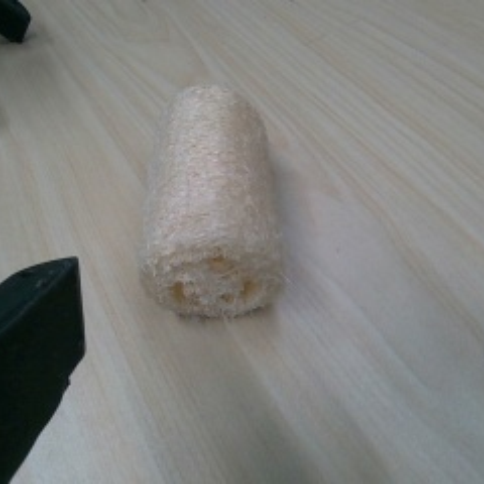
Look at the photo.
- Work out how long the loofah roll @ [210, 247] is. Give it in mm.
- 87 mm
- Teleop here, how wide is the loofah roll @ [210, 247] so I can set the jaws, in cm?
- 4.3 cm
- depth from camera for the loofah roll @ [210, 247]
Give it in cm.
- 12.8 cm
